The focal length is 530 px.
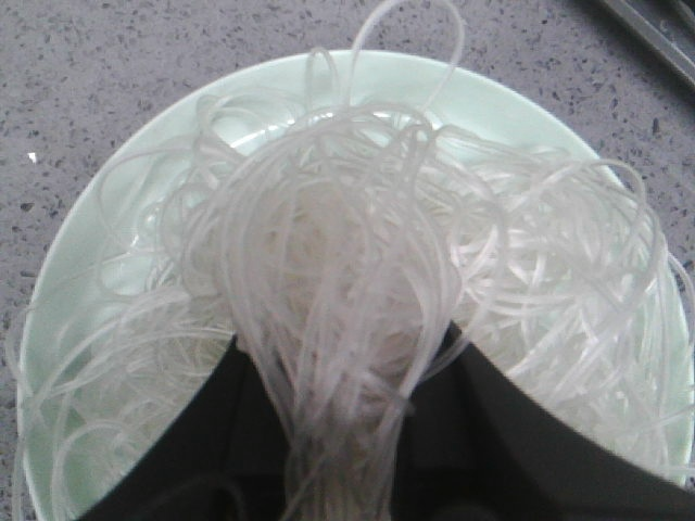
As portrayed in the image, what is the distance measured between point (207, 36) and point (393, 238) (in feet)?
0.397

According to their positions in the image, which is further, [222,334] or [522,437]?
[222,334]

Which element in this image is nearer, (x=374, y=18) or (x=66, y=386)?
(x=66, y=386)

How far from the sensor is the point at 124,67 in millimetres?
184

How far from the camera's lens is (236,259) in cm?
11.1

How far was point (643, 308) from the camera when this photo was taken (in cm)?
15.4

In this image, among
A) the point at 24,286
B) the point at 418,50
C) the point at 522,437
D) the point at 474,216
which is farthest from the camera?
the point at 418,50

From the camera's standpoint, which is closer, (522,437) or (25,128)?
(522,437)

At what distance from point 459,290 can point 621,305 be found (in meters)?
0.057

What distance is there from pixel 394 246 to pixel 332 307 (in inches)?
0.74

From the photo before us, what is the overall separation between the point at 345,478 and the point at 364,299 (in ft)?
0.100

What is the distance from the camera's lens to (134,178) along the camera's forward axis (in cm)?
16.0

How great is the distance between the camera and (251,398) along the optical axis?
0.279 feet

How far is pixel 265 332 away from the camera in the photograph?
0.323 feet

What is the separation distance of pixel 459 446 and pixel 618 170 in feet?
0.457

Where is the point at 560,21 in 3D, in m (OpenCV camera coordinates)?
(0.078, -0.079, 0.198)

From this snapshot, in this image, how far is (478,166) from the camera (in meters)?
0.163

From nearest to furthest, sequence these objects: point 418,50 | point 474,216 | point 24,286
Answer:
point 474,216 < point 24,286 < point 418,50

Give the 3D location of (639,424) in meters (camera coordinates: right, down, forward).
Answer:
(0.080, 0.052, 0.147)

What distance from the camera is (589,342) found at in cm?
14.6

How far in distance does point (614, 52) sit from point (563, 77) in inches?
0.89

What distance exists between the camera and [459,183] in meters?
0.147

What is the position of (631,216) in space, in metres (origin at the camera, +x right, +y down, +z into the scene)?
(0.083, -0.006, 0.158)
